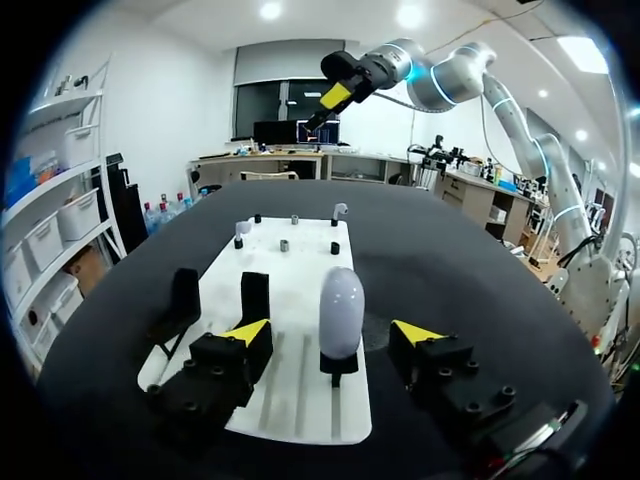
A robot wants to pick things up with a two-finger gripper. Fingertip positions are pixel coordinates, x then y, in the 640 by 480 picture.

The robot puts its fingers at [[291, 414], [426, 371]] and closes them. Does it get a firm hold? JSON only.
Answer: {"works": false, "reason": "misses"}

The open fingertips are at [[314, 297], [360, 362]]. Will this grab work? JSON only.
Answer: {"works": true}

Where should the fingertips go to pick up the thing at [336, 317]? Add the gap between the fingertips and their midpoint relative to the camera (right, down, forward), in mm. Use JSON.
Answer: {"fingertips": [[297, 328], [378, 331]], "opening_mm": 46, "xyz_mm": [5, 49, 111]}

